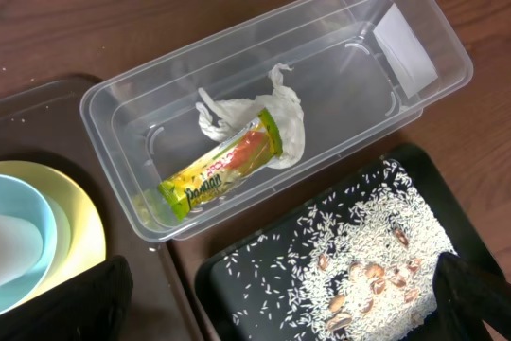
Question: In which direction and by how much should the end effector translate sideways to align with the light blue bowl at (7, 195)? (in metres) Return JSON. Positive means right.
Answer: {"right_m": -0.237}

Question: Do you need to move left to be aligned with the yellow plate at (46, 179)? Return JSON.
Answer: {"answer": true}

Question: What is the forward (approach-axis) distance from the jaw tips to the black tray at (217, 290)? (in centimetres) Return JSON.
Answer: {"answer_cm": 16.3}

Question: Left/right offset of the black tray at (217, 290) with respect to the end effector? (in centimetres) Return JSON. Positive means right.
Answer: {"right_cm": -6.2}

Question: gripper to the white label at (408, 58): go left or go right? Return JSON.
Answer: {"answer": "right"}

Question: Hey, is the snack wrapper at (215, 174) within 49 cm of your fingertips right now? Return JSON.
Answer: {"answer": true}

